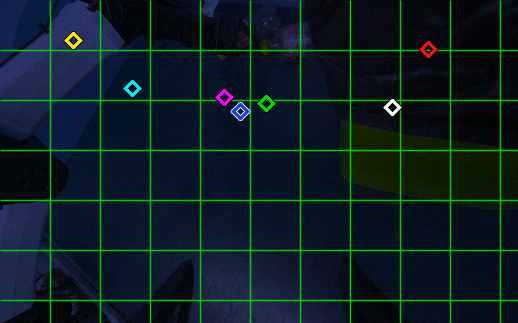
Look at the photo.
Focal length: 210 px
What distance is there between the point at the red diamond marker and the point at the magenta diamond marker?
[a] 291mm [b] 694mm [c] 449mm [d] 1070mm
c
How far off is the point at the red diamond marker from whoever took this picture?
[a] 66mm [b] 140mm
a
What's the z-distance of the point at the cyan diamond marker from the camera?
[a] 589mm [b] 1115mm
a
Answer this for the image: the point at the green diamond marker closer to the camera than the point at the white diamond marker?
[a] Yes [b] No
b
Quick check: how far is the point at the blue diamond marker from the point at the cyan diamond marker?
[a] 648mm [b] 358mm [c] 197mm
b
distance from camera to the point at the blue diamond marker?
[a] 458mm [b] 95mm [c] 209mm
a
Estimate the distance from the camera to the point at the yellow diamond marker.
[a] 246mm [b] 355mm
a
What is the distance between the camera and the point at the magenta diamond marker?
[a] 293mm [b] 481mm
b
